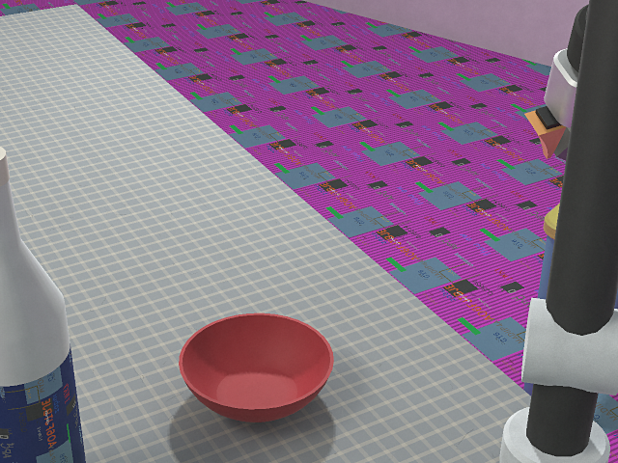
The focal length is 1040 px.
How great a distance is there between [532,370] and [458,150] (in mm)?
2311

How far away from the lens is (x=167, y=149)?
1.319m

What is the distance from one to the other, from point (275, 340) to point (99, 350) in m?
0.164

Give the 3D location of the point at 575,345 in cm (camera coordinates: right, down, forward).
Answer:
(19.0, 8.2, 74.4)

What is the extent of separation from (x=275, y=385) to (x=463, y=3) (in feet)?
9.843

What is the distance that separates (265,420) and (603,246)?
30.8 cm

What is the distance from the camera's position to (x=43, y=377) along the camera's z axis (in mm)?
695

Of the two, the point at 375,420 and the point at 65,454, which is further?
the point at 375,420

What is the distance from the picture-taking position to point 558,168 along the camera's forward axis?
115.78 inches

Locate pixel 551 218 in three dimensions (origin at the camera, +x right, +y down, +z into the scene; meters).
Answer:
(0.416, -0.022, 1.784)

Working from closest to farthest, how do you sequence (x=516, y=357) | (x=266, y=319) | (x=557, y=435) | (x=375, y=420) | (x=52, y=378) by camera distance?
(x=52, y=378)
(x=557, y=435)
(x=375, y=420)
(x=266, y=319)
(x=516, y=357)

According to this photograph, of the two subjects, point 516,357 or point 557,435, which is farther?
point 516,357

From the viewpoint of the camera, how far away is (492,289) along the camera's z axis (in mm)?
2414

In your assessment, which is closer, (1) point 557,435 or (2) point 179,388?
(1) point 557,435

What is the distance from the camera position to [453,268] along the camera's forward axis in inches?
98.00

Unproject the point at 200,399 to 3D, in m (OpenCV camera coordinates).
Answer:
(-0.089, 0.138, 0.854)

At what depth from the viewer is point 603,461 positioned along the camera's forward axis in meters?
0.800

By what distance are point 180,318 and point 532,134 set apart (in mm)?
2295

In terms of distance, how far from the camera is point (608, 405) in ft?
6.787

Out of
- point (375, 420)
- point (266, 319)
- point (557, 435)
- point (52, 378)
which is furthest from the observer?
point (266, 319)

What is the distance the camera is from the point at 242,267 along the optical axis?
108.5 cm

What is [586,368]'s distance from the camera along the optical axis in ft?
2.443

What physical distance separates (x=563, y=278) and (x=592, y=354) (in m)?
0.058
